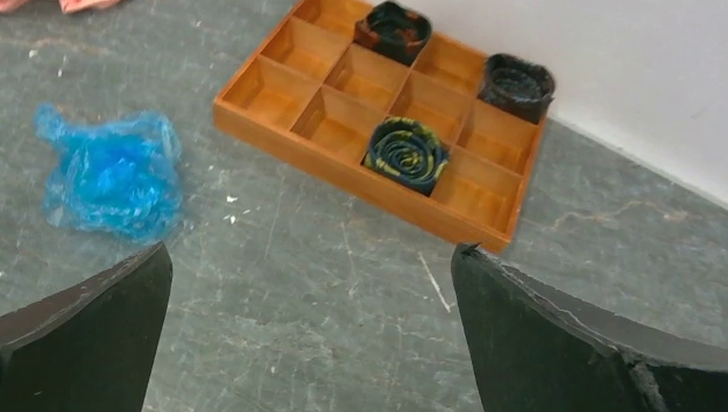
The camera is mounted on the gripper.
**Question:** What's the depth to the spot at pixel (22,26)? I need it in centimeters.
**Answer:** 58.1 cm.

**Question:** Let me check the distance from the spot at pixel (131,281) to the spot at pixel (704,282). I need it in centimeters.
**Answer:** 67.4 cm.

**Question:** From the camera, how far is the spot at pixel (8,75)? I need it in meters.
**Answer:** 0.541 m.

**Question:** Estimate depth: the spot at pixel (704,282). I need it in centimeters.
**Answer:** 61.6 cm.

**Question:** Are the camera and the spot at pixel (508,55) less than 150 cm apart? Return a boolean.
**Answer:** True

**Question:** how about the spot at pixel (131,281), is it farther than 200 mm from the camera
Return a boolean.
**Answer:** False

